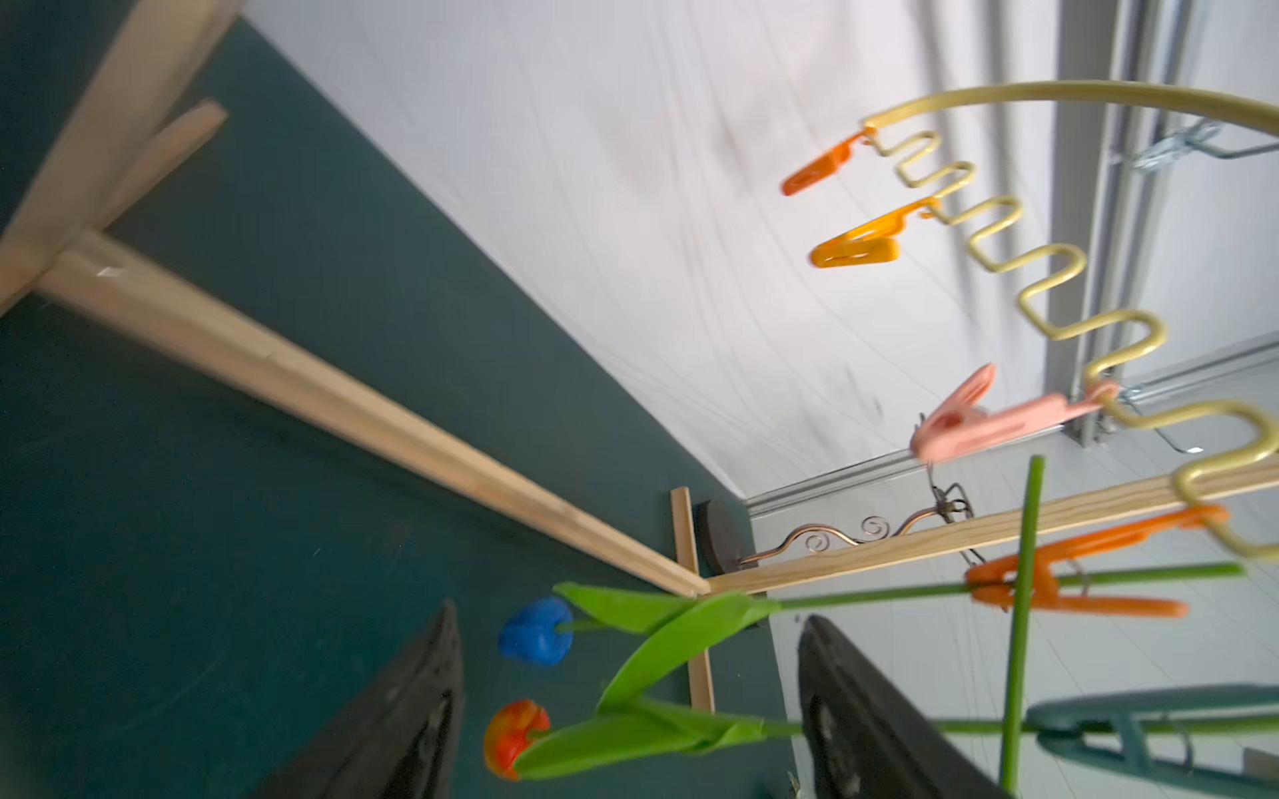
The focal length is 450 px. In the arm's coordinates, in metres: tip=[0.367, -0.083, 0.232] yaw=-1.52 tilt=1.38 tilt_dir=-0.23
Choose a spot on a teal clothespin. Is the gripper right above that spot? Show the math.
Teal clothespin: pixel (1156, 708)
Going straight down, the gripper lands at: (191, 739)
Offset right in the picture: about 0.072 m
Offset up in the picture: about -0.011 m (measured parallel to the ground, though from here the point appears above the landing spot)
Picture right, in the arm's axes = (cos(yaw), sin(yaw)) = (cos(-1.52), sin(-1.52)) = (0.051, -0.999)
Picture up, in the arm's axes = (-sin(yaw), cos(yaw)) = (0.999, 0.051)
Move = offset right * picture right + offset up * picture up = 0.072 * (0.051, -0.999) + (-0.011) * (0.999, 0.051) = (-0.007, -0.072) m
Target = tip + move = (0.367, -0.083) + (-0.007, -0.072) = (0.360, -0.155) m
Length of the move = sqrt((-0.007)^2 + (-0.072)^2) = 0.072 m
Lined up (within 0.02 m)? 0.072 >= 0.02, so no
